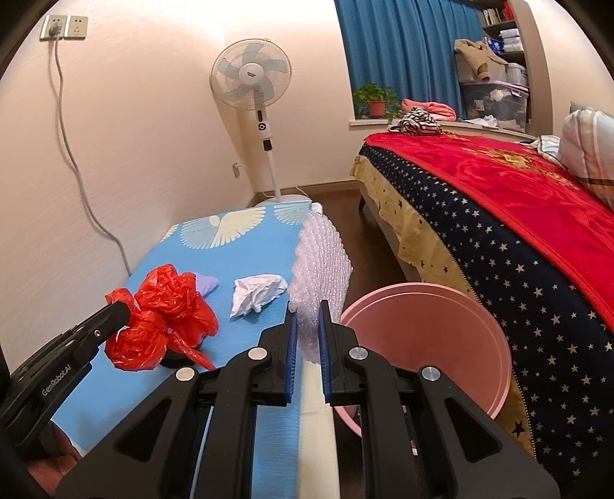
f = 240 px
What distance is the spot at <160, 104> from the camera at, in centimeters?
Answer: 58.3 cm.
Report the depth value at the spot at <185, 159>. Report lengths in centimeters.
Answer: 78.0 cm.
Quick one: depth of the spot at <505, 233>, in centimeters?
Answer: 22.2 cm.
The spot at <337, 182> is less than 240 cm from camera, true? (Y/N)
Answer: Y.
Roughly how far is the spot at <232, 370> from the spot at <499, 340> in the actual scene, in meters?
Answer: 0.331 m.
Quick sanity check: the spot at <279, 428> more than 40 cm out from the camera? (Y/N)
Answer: N.
